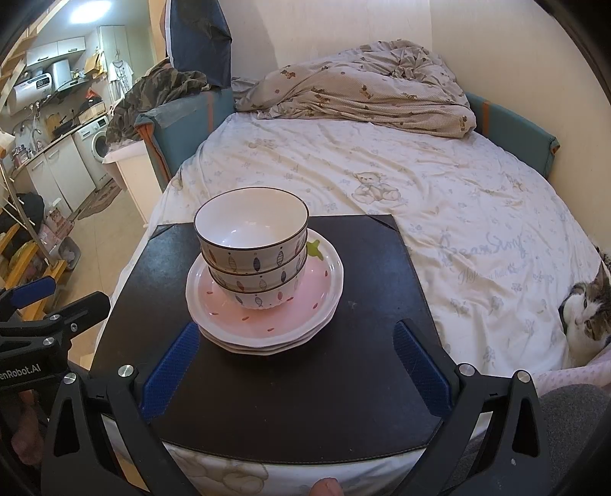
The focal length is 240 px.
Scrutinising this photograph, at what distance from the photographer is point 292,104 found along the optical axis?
1.031m

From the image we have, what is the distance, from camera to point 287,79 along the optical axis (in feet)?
3.235

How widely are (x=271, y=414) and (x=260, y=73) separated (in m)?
1.799

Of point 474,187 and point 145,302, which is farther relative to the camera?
point 474,187

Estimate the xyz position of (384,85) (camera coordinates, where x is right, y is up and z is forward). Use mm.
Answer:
(411, 783, 829)

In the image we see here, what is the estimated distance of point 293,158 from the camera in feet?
2.000

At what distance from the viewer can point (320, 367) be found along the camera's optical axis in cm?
24.0

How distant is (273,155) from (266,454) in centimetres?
67.2

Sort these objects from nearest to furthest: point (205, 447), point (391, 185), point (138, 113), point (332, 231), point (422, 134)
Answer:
point (205, 447), point (332, 231), point (391, 185), point (138, 113), point (422, 134)

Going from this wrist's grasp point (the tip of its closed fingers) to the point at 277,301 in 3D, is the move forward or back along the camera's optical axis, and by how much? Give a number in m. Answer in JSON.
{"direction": "forward", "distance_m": 0.112}

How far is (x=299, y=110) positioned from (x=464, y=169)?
2.698 ft

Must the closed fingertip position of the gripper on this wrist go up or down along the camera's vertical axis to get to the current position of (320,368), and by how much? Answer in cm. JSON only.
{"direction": "down", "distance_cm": 9.1}

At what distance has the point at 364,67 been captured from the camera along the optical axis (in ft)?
3.280

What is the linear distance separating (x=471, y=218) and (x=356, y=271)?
295 millimetres

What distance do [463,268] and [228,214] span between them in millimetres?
344

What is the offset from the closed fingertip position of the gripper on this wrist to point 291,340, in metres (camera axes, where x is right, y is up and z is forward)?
(-0.006, -0.049, 0.094)

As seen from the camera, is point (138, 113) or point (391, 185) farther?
point (138, 113)

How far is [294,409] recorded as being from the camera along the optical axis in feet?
0.679

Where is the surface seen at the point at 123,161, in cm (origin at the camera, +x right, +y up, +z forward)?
(-74.9, 40.2, 75.9)

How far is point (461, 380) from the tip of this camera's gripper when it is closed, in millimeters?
91

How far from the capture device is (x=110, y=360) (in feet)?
0.777

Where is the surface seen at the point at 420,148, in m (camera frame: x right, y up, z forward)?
(0.419, 0.355, 0.652)

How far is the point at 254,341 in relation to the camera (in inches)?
8.85

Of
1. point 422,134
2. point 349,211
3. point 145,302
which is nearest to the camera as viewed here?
point 145,302

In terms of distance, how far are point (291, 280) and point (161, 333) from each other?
0.670 ft

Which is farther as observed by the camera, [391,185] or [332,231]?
[391,185]

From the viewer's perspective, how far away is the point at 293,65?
0.968m
